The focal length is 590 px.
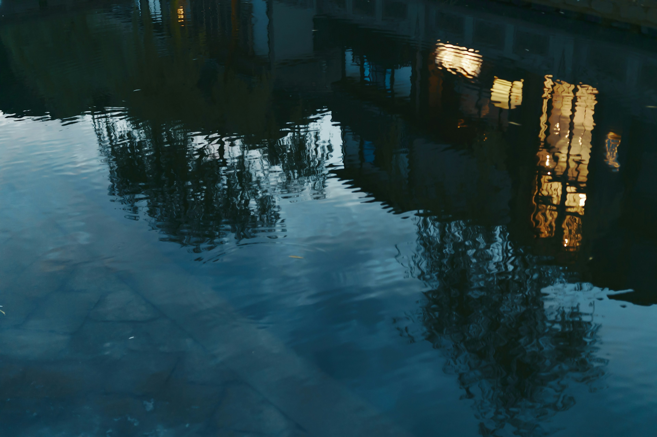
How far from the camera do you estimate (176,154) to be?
9.99 metres

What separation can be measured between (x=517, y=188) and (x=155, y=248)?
5056mm

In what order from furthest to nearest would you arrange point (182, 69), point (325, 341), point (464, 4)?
point (464, 4)
point (182, 69)
point (325, 341)

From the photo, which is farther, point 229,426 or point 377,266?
point 377,266

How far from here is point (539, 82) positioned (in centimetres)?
1343

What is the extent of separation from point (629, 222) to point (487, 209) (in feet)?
5.83

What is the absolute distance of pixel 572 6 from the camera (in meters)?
18.9

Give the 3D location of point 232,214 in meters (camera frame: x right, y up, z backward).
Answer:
(-1.27, 0.05, -7.84)

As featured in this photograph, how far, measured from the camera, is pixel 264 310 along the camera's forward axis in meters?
5.79

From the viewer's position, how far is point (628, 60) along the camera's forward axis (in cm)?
1427

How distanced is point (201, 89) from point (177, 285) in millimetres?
8527

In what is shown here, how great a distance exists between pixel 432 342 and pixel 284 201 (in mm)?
3465

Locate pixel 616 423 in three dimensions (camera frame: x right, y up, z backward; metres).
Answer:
(2.17, -1.55, -4.46)

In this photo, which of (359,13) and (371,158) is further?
(359,13)

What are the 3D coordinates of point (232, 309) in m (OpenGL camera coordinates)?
(-0.94, -0.90, -5.82)

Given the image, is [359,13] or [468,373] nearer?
[468,373]

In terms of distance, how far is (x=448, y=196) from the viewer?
325 inches

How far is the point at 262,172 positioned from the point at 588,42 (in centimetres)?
1157

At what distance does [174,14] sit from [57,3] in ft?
22.4

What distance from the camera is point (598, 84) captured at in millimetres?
12789

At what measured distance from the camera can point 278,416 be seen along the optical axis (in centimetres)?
454

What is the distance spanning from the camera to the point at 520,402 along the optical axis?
185 inches

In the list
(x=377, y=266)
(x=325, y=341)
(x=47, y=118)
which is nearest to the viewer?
(x=325, y=341)
